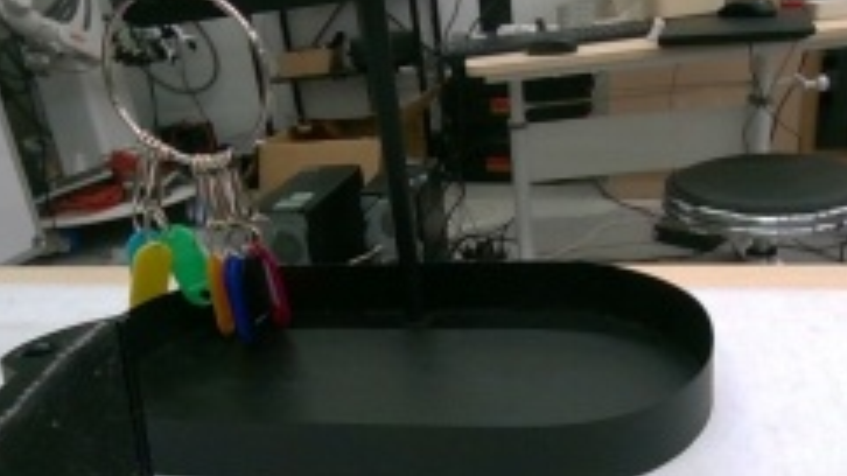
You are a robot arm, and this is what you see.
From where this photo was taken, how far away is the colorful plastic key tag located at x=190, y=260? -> 40.6 centimeters
